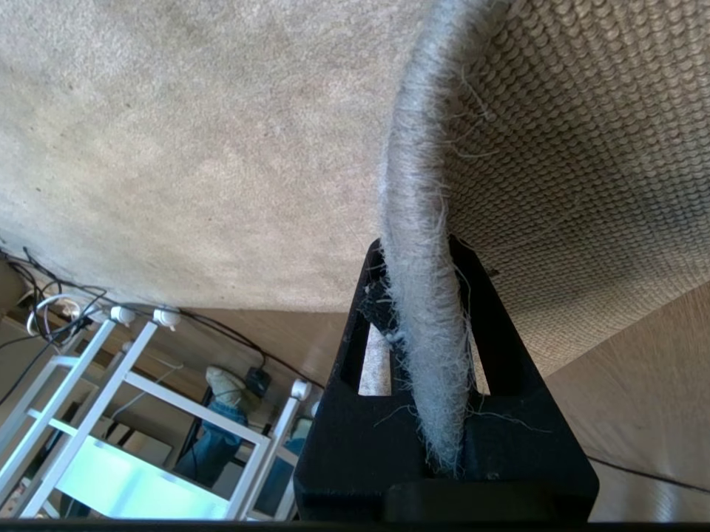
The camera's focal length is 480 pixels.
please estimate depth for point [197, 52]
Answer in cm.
Somewhere near 36.0 cm.
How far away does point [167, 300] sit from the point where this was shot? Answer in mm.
Depth: 1020 mm.
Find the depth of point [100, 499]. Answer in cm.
133.9 cm from the camera.
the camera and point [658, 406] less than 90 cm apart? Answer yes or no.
yes
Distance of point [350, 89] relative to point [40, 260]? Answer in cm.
That's roughly 109.8 cm.
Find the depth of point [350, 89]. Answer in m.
Roughly 0.333 m from the viewpoint.
